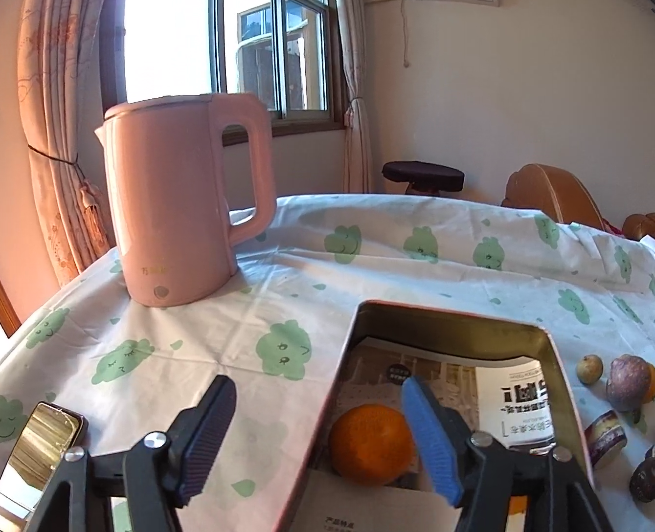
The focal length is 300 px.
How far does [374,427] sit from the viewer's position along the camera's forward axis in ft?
0.414

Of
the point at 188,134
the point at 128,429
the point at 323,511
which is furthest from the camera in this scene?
the point at 188,134

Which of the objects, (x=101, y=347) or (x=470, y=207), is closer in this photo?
(x=101, y=347)

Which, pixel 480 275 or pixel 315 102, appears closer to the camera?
pixel 480 275

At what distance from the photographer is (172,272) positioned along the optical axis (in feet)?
0.889

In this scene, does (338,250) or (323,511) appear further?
(338,250)

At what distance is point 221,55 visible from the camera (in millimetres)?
1071

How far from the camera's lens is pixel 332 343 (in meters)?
0.232

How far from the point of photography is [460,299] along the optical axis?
0.277m

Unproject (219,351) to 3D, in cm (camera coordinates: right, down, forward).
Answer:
(-8.6, 6.7, 22.1)

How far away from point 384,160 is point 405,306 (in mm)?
2438

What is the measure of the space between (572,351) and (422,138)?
93.38 inches

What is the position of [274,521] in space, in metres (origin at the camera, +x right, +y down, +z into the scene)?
(-0.026, 0.127, 0.108)

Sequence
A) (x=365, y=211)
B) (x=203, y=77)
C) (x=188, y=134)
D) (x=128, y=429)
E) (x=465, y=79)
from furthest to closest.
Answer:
(x=465, y=79) > (x=203, y=77) > (x=365, y=211) > (x=188, y=134) > (x=128, y=429)

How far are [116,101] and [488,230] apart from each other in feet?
3.517

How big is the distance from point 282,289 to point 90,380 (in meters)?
0.210

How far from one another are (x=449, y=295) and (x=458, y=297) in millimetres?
11

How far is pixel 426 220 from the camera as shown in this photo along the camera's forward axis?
0.362 metres

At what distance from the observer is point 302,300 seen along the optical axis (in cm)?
28.4

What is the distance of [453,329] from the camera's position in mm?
207

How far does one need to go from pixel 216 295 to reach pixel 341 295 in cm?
13.0

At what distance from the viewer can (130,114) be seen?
19.8cm

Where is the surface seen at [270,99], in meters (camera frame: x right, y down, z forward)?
(-0.322, -0.995, 1.546)
